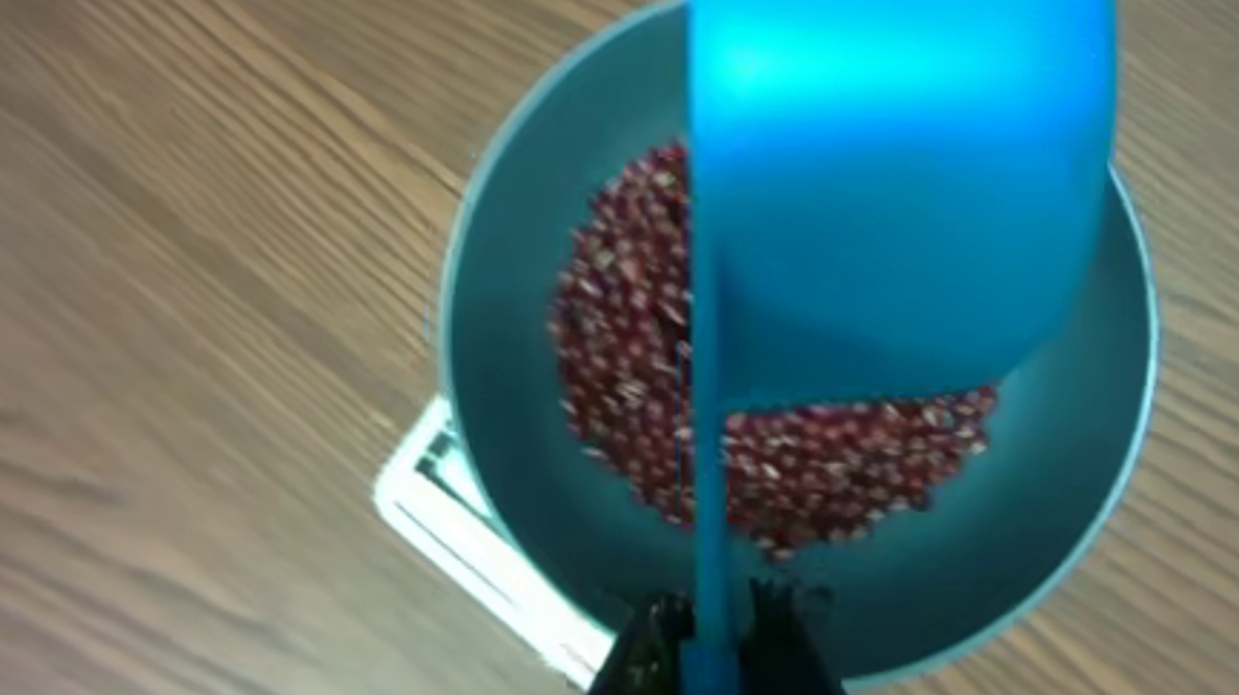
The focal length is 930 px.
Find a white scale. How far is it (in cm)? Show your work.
Location: (427, 496)
Edge pixels: (400, 441), (569, 679)
Size in the image = √((569 - 400)² + (679 - 441)²) = 292 px
Actual size ≈ 9.6 cm
Depth = focal length · actual size / size in the image = 930 · 9.6 / 292 = 30.6 cm
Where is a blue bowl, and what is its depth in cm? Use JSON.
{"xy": [957, 567], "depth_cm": 24.0}
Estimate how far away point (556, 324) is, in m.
0.26
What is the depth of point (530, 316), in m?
0.26
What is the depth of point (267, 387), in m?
0.33
